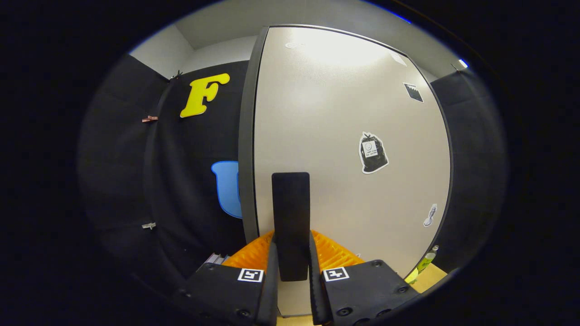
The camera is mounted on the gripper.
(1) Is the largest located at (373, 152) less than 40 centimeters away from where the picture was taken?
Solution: Yes
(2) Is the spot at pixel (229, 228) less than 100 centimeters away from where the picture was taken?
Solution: Yes
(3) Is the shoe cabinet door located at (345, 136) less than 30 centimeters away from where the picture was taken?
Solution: Yes
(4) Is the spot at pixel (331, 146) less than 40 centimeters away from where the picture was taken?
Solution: Yes
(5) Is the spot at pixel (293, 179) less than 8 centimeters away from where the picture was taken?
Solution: No
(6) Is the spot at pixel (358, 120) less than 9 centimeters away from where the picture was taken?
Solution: No
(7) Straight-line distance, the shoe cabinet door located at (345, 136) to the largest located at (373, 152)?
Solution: ~4.4 centimeters
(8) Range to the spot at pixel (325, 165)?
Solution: I'd say 15.8 centimeters.
